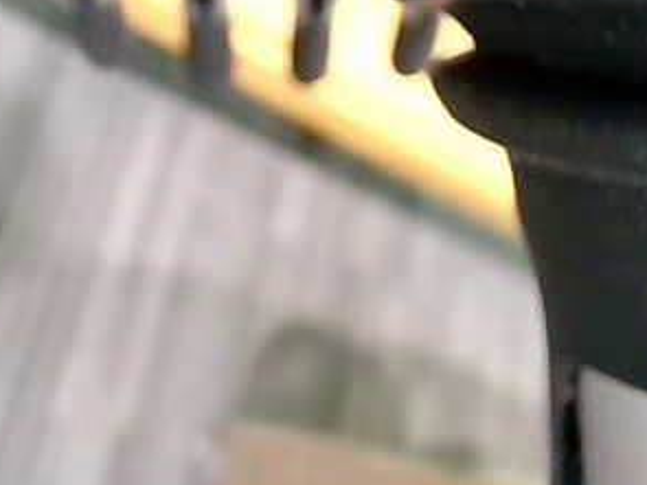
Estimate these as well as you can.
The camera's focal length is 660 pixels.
Operator: Estimate, in the real 3D scene, the distance from the spot at (420,60) to the spot at (194,341).
Robot: about 19.1 inches
Operator: Estimate the true distance between the spot at (7,387) and the spot at (202,251).
Robot: about 8.2 inches
Operator: Distance of the spot at (121,161) from camera < 30 inches?
Robot: yes
Operator: Find the distance between the spot at (369,466) and the spot at (121,161).
Robot: about 12.7 inches
Operator: Assess if the spot at (7,387) is at a larger distance from the camera than the spot at (202,251).
Robot: no
Operator: Please tell me the depth of the spot at (194,341) as seen from the camera.
Robot: about 23.7 inches
Operator: The spot at (420,60) or the spot at (369,466): which one is farther away from the camera?
Robot: the spot at (369,466)
Operator: Depth to the spot at (246,159), please.
Robot: about 26.0 inches
